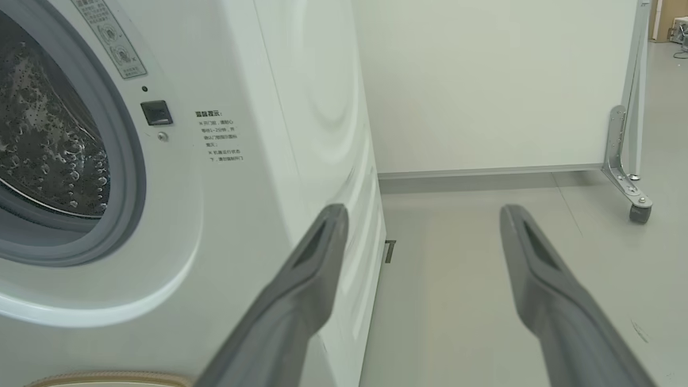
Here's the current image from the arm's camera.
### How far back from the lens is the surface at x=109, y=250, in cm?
48.5 centimetres

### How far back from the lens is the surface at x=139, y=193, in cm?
43.5 centimetres

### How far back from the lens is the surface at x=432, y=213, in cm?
110.3 centimetres

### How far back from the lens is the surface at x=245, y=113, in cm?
34.8 centimetres

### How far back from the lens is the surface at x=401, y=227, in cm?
106.4 centimetres

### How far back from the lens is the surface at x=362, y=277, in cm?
68.6 centimetres

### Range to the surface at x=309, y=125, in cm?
47.3 centimetres

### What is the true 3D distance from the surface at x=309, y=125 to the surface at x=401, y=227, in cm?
64.6 centimetres

